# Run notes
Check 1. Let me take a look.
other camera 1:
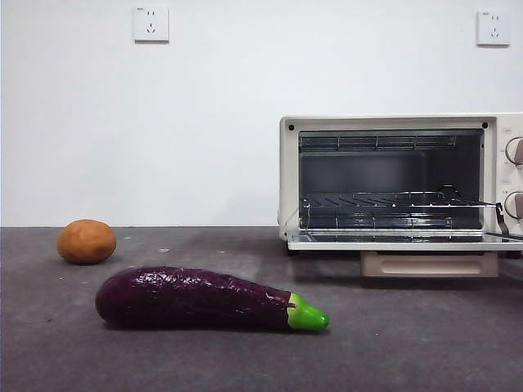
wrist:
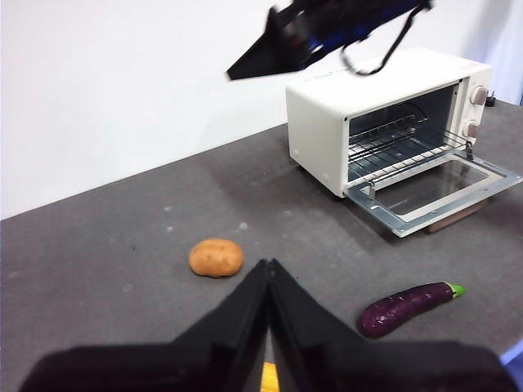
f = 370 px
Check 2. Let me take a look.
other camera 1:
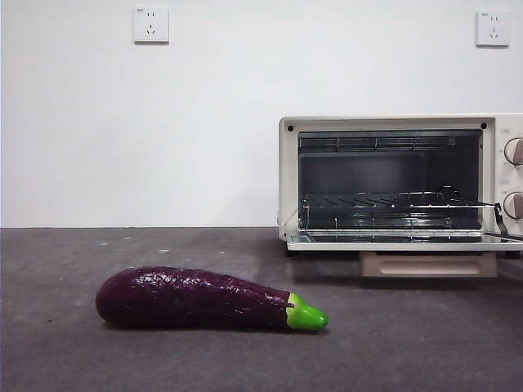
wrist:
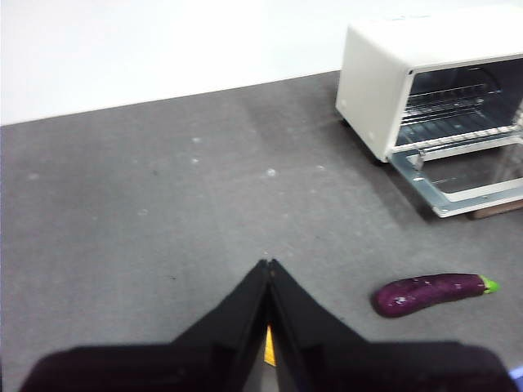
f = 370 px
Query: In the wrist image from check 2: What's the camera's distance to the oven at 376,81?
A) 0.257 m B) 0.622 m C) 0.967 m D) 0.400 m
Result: B) 0.622 m
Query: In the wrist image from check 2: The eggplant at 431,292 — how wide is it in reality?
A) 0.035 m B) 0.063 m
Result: A) 0.035 m
